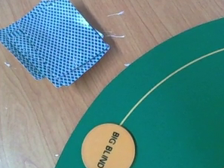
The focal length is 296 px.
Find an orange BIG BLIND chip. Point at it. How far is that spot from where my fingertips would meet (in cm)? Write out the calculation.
Where the fingertips would meet: at (121, 157), depth ≈ 9.6 cm
Orange BIG BLIND chip: at (108, 151), depth ≈ 26.5 cm
Ahead = object depth − fingertip depth = 26.5 − 9.6 = 16.9 cm
Right of the fingertips ≈ -1.0 cm
Down from the fingertips ≈ 5.2 cm
Distance = √(ahead² + right² + down²) = √(16.9² + (-1.0)² + 5.2²) = 17.7 cm
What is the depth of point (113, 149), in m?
0.266
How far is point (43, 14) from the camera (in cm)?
32.8
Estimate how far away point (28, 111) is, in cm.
29.9
